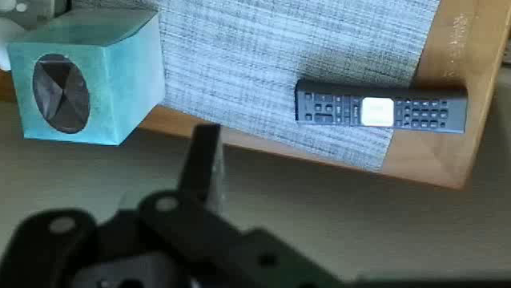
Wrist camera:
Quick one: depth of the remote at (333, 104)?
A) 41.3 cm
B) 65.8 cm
B)

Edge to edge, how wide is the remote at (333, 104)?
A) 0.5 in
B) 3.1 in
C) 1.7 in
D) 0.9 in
C)

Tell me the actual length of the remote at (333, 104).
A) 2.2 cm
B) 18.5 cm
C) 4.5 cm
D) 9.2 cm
B)

